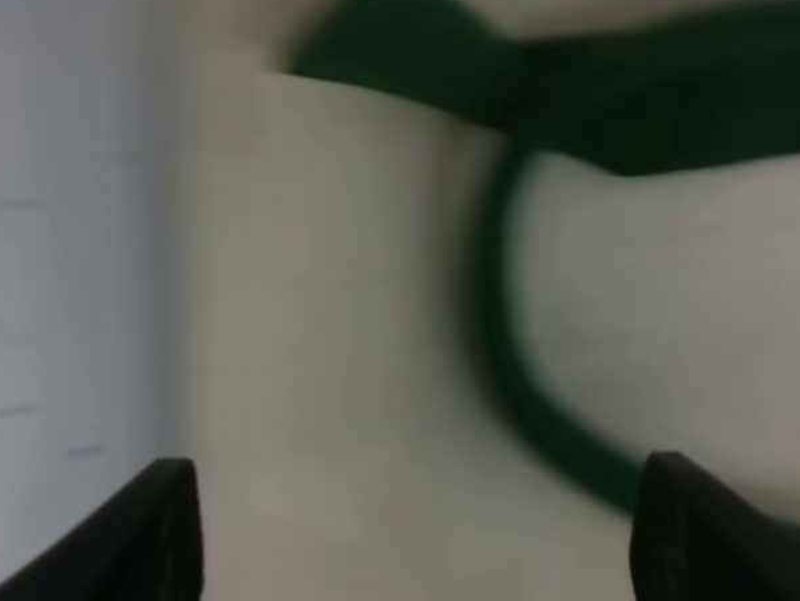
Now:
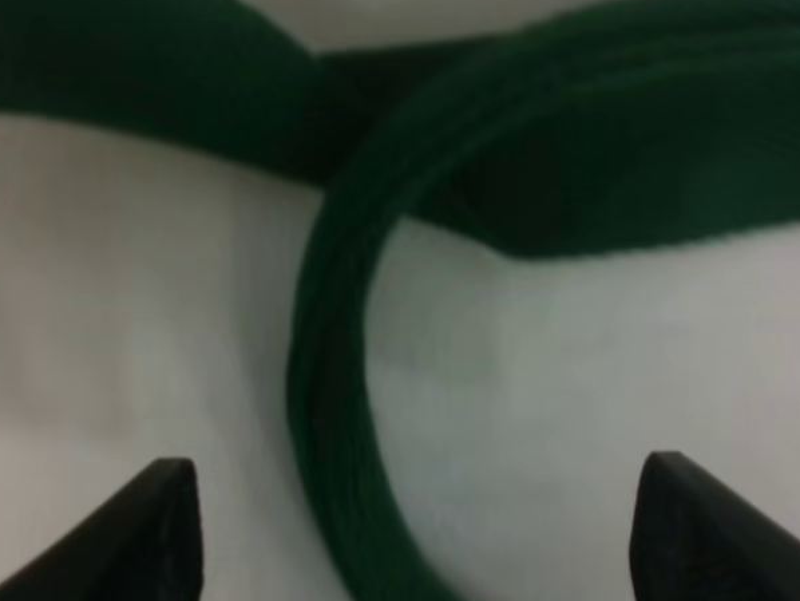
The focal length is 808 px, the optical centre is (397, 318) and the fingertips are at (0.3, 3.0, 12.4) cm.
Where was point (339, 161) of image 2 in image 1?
[509, 119]
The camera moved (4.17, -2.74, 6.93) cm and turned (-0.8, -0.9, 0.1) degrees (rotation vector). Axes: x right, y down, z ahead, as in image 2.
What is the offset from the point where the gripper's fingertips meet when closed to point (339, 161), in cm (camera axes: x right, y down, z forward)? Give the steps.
Match in image 1: (509, 119)
Lens distortion: small
Corrected for the turn = (509, 119) rotated by (0.8, 0.9, -0.1) degrees = (522, 106)
Disparity in x = 522 - 339 = 183 px
Pixels from centre = 522 - 397 = 125 px
Depth = (focal length * move right - pixels from centre * move ahead) / disparity = (808 * 4.17 - 125 * 6.93) / 183 = (3369.36 - 866.25) / 183 = 2503.11 / 183 = 13.7 cm
Right of the camera = (x - centre x) * depth / focal length = (339 - 397) * 13.7 / 808 = -1.0 cm
Down from the camera = (y - centre y) * depth / focal length = (161 - 318) * 13.7 / 808 = -2.7 cm
Offset = (right, down, depth) - fingertips = (-1.0, -2.7, 13.7) - (0.3, 3.0, 12.4) = (-1.3, -5.7, 1.3) cm
Between the fingers? no
